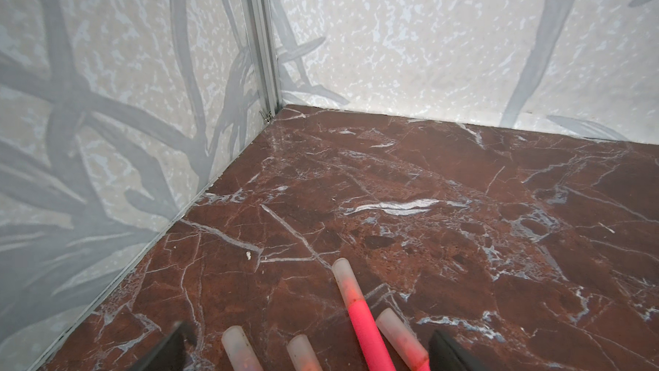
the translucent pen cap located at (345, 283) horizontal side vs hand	right
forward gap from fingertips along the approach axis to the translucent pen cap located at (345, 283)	8.3 cm
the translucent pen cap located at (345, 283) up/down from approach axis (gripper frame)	down 4.9 cm
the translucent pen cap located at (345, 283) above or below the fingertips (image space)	above
